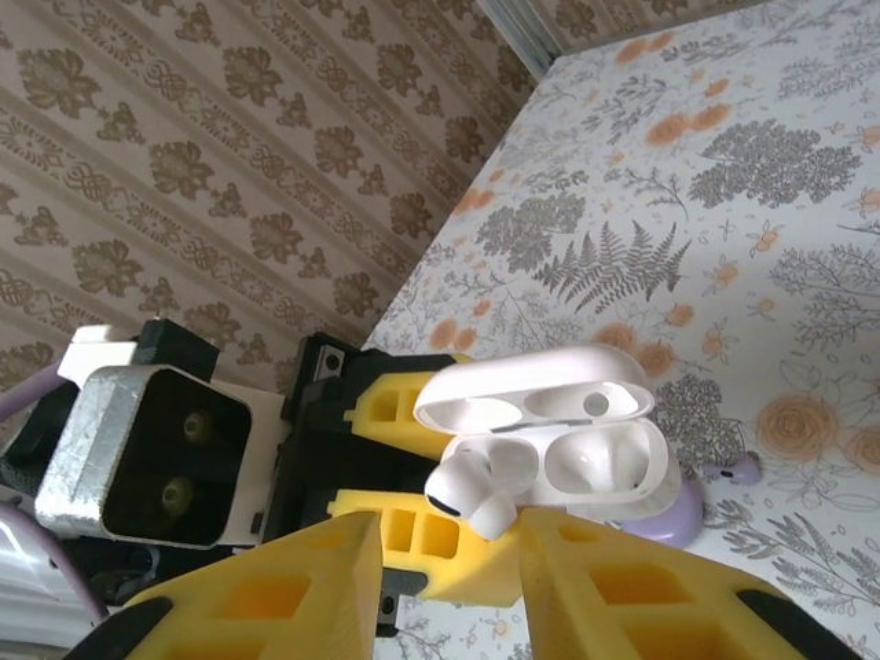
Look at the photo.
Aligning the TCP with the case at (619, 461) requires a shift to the right.
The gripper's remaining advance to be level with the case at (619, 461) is 0.03 metres.
